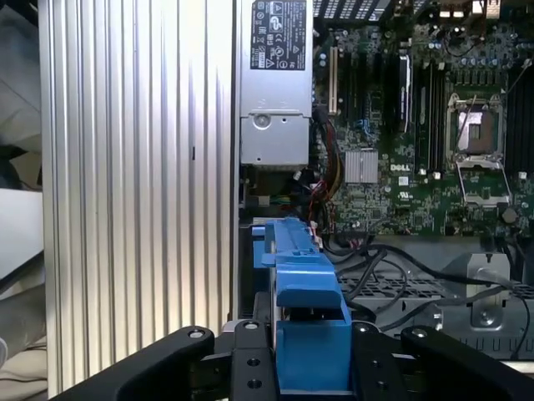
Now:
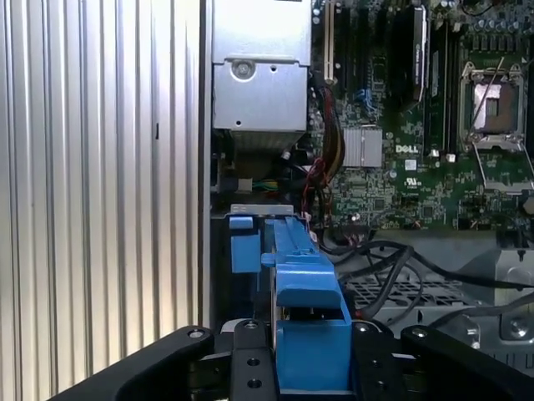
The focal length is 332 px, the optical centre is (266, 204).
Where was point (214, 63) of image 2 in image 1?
[241, 116]
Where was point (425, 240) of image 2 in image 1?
[416, 244]
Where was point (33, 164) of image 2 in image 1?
[97, 181]
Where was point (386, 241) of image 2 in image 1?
[383, 244]
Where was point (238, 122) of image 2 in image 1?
[258, 158]
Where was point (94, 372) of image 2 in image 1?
[143, 346]
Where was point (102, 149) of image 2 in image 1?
[150, 169]
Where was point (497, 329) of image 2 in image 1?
[469, 318]
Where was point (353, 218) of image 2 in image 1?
[353, 225]
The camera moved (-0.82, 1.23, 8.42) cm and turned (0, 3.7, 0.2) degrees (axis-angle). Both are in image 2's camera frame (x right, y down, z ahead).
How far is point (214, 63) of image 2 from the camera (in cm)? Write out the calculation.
Same point in image 1: (241, 116)
Lens distortion: small
With the camera's turn undone = (241, 116) rotated by (0, -3.7, -0.2) degrees = (219, 116)
Disparity in y = 116 - 63 = 53 px
Pixels from centre = 116 - 204 = -88 px
Depth = (focal length * move down - pixels from centre * move ahead) / disparity = (332 * 1.23 - (-88) * 8.42) / 53 = (408.36 - (-740.96)) / 53 = 1149.32 / 53 = 21.7 cm
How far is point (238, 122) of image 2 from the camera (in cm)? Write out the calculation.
Same point in image 1: (258, 158)
Lens distortion: small
With the camera's turn undone = (258, 158) rotated by (0, -3.7, -0.2) degrees = (236, 158)
Disparity in y = 158 - 122 = 36 px
Pixels from centre = 158 - 204 = -46 px
Depth = (focal length * move down - pixels from centre * move ahead) / disparity = (332 * 1.23 - (-46) * 8.42) / 36 = (408.36 - (-387.32)) / 36 = 795.68 / 36 = 22.1 cm
